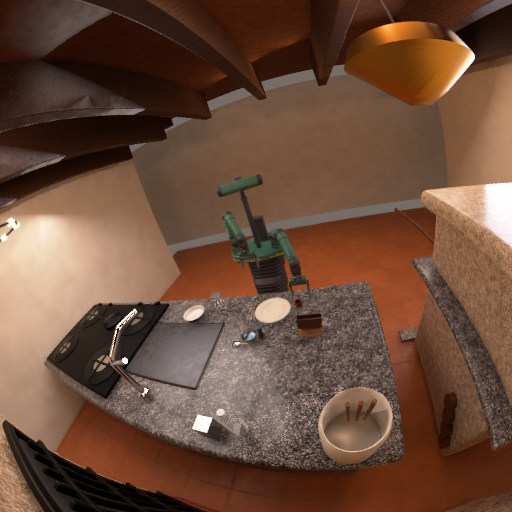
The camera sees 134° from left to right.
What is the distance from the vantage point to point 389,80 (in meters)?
0.475

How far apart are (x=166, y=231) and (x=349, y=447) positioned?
7656mm

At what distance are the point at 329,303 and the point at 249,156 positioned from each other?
497.4 centimetres

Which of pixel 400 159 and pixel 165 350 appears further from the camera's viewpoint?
pixel 400 159

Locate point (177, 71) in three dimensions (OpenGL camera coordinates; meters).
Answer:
(-0.831, 1.953, -1.630)

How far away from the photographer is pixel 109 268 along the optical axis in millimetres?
3120

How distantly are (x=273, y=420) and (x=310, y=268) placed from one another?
2.946m

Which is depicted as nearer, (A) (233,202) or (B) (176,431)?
(B) (176,431)

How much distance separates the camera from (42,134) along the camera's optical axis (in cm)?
110.9

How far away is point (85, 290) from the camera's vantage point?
8.531 feet

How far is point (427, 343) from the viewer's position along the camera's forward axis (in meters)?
1.422

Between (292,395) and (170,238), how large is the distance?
7.226 metres

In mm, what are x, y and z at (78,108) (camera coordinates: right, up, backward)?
(-1138, 946, -841)

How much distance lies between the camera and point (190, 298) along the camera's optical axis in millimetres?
3898

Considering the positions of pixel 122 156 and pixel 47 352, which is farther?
pixel 122 156

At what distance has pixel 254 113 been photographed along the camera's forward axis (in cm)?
480.8

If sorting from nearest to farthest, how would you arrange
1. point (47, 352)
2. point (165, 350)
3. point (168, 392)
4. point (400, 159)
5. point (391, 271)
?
point (168, 392), point (165, 350), point (47, 352), point (391, 271), point (400, 159)

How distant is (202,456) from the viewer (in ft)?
4.410

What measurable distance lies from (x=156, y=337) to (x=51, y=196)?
8.753ft

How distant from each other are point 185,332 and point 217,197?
5.139 metres

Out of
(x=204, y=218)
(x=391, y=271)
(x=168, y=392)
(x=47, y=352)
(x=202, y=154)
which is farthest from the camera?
(x=204, y=218)

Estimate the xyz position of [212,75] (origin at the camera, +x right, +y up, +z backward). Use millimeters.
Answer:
(-544, 2259, -2049)

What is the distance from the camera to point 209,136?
5327mm
